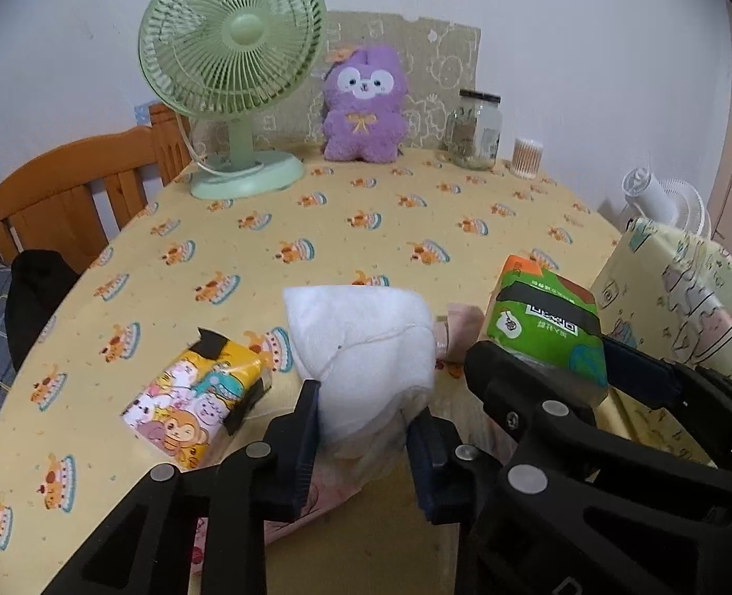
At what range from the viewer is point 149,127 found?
466 millimetres

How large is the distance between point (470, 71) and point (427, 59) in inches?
3.53

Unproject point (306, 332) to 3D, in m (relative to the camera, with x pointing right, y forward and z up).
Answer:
(-0.024, 0.127, -0.014)

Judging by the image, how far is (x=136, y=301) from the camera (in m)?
0.219

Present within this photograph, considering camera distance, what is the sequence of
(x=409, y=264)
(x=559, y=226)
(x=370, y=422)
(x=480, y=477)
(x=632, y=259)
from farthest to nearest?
(x=559, y=226) > (x=409, y=264) > (x=632, y=259) > (x=370, y=422) > (x=480, y=477)

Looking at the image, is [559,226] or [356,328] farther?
[559,226]

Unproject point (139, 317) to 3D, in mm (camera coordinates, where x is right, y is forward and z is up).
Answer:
(-177, 206, -14)

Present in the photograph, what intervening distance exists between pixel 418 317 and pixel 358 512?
0.297 ft

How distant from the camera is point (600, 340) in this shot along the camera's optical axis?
106mm

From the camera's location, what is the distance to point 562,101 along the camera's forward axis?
1.710ft

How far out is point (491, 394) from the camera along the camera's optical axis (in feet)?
0.285

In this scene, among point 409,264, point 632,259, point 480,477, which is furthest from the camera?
point 409,264

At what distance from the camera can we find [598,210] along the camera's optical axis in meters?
0.705

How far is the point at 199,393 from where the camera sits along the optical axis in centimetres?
13.5

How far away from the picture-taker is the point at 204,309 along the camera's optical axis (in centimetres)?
21.7

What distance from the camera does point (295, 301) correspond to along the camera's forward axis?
0.453ft

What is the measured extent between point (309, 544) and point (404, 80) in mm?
594

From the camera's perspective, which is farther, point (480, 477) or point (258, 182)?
point (258, 182)

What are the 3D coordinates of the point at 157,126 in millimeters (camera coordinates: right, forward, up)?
(-395, 455, 332)

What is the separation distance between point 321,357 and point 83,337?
0.222m

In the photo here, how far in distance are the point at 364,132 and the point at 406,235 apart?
0.257 metres

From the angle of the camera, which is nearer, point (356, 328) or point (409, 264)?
point (356, 328)

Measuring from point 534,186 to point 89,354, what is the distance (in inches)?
25.00
